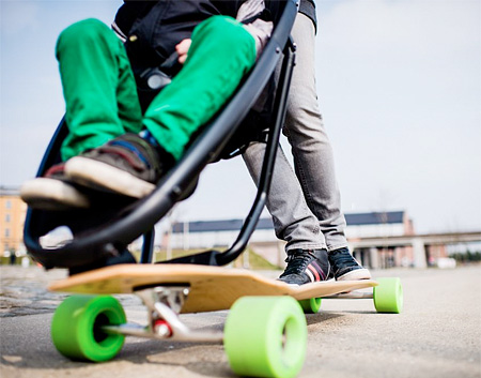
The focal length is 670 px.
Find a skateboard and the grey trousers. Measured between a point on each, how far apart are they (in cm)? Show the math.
Skateboard: pixel (203, 290), depth: about 130.7 cm
Grey trousers: pixel (313, 163), depth: about 195.1 cm
Offset in the image plane: about 39.6 cm
Depth offset = 195.1 - 130.7 = 64.4 cm
Distance = sqrt(offset in the image plane^2 + depth offset^2) = sqrt(39.6^2 + 64.4^2) = 75.6 cm
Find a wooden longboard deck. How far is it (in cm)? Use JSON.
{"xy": [200, 284], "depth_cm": 125.0}
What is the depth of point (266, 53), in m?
1.390
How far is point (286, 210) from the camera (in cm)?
184.3
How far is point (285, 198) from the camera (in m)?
1.842
